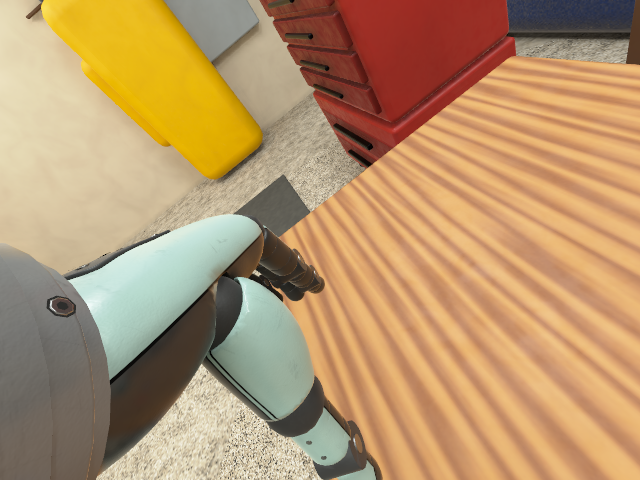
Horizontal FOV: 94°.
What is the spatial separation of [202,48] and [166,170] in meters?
1.400

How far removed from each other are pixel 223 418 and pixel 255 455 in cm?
28.7

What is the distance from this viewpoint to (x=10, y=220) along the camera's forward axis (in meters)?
3.293

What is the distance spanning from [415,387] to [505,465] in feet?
0.334

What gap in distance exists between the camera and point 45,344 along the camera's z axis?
4.2 centimetres

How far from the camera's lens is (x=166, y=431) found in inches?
64.30

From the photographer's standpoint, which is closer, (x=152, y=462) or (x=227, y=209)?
(x=152, y=462)

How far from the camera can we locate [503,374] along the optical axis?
31.6cm

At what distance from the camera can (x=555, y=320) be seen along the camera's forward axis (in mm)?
321

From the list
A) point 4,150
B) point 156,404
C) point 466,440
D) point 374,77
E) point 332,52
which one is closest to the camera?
point 156,404

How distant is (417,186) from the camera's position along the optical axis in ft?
1.799

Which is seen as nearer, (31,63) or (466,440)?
(466,440)

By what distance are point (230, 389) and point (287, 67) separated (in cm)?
393.8

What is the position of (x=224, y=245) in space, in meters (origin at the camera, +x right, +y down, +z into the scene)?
(-0.031, 0.002, 0.098)

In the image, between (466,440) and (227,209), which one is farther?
(227,209)

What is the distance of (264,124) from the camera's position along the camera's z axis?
12.120 feet

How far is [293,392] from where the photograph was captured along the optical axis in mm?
94

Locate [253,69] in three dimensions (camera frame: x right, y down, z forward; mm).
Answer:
(-742, -1902, 3338)

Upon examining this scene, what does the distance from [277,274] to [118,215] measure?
4.272 meters

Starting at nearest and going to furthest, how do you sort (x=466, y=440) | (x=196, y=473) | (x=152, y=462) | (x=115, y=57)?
(x=466, y=440), (x=196, y=473), (x=152, y=462), (x=115, y=57)

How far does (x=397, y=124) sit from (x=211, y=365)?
1234 millimetres

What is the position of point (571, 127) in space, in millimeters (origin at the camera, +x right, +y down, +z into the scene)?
(382, -171, 455)

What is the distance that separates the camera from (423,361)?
36.4cm
